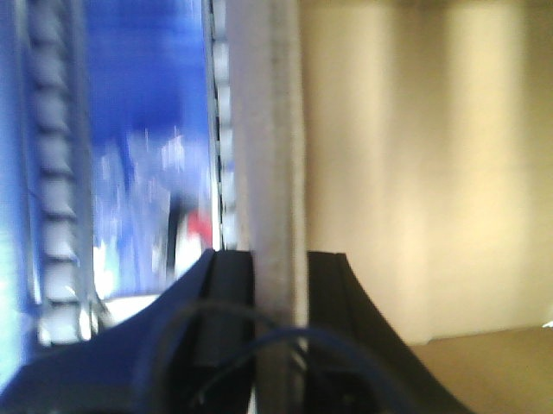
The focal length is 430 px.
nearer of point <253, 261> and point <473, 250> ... Point <253, 261>.
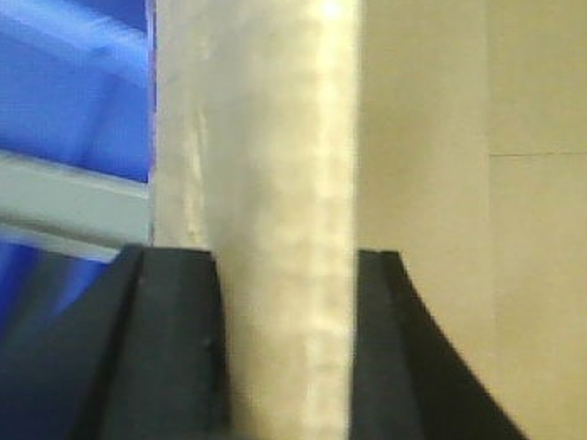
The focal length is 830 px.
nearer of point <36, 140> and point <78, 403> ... Point <78, 403>.
